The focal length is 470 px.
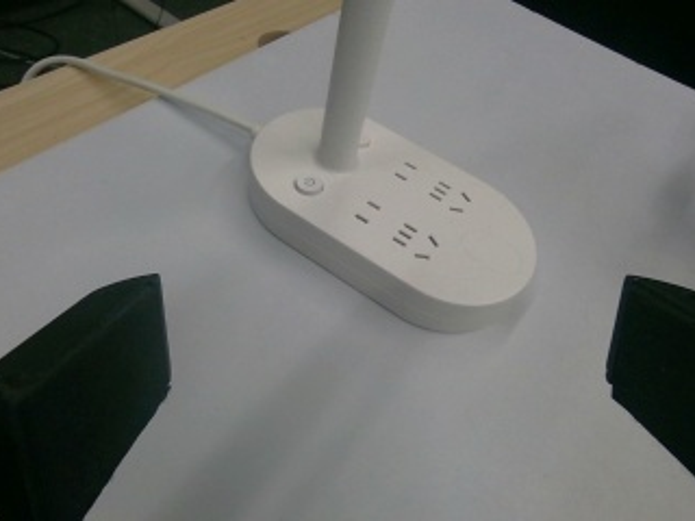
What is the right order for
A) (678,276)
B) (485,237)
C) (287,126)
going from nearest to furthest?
(485,237)
(287,126)
(678,276)

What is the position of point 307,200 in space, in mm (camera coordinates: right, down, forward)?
(-22, -33, 259)

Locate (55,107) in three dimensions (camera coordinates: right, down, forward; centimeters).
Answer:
(-21.1, -11.1, 33.7)

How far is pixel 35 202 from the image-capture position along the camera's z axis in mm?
264

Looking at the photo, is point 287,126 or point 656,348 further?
point 287,126

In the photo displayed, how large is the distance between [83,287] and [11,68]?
148.3cm

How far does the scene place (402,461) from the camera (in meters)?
0.218

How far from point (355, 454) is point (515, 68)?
383 mm

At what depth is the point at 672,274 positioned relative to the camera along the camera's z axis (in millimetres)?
319

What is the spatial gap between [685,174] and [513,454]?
303mm

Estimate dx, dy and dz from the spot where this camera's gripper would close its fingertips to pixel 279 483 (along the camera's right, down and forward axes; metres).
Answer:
(-0.038, 0.089, 0.090)

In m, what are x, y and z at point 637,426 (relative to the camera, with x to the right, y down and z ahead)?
(0.154, 0.088, 0.249)

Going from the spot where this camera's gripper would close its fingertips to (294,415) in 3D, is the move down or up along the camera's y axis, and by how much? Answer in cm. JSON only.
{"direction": "down", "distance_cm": 6.6}

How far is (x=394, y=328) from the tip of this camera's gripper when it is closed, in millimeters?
147

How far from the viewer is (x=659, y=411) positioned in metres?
0.079

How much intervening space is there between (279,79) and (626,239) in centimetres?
28.3

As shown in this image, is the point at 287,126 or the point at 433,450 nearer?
the point at 433,450

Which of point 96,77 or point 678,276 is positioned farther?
point 96,77

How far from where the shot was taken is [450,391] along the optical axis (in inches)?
9.52

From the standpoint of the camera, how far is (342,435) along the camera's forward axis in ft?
0.722

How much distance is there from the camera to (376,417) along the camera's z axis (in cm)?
22.7

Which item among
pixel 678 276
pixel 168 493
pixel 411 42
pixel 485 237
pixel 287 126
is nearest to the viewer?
pixel 168 493

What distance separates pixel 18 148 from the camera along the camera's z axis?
1.013 feet

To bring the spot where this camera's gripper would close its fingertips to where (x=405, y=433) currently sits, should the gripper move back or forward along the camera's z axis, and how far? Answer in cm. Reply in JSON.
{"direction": "forward", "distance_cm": 11.2}

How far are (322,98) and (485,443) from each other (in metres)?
0.268

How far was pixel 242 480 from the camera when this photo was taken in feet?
0.661

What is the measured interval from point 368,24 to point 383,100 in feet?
0.560
